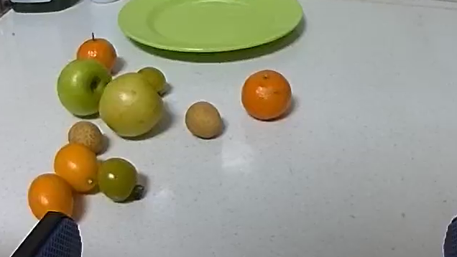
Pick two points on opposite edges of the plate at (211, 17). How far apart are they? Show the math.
Physical size ~ 22.1 cm
Edge pixels: (118, 19), (303, 19)
Size in the image = 303 - 118 = 185 px
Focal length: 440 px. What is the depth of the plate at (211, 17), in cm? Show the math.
Distance from the camera = focal length * physical size / size in the image = 440 * 22.1 / 185 = 52.6 cm
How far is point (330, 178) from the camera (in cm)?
31.6
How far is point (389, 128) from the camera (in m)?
0.37
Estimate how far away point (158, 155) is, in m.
0.33
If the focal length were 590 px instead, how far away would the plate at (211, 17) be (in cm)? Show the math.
Distance from the camera = focal length * physical size / size in the image = 590 * 22.1 / 185 = 70.5 cm
